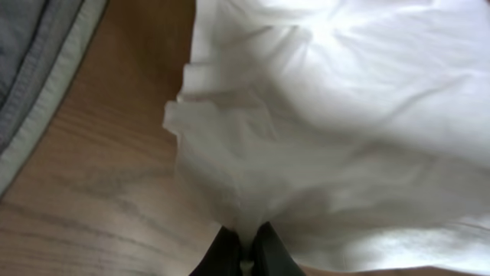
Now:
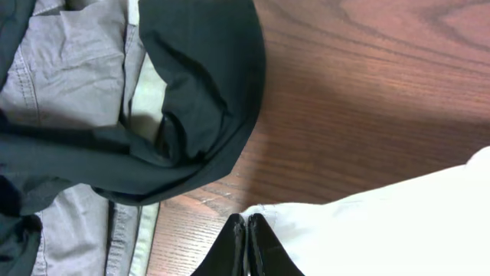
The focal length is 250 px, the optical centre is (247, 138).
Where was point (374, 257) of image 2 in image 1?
[324, 50]
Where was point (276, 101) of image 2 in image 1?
out of view
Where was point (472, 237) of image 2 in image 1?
[396, 51]
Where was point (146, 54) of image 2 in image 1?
out of view
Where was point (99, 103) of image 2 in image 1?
out of view
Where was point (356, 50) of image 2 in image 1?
out of view
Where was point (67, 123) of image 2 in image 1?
out of view
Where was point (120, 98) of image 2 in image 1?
out of view
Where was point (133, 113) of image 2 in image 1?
out of view
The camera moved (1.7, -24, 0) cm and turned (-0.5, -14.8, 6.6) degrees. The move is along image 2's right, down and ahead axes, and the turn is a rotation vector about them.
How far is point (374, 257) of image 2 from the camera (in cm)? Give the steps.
In image 1: (324, 50)
Lens distortion: small
Corrected for the turn = (324, 50) rotated by (0.5, 14.8, -6.6) degrees = (390, 24)
Disparity in y = 24 - 257 = -233 px
Pixels from centre = 24 - 138 = -114 px
Depth = (focal length · move down - pixels from centre · move ahead) / disparity = (250 · (-24) - (-114) · 0) / (-233) = (-6000 - 0) / (-233) = -6000 / (-233) = 25.8 cm
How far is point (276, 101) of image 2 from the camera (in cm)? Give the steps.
In image 1: out of view, so can't triangulate
Depth ≈ 27.2 cm
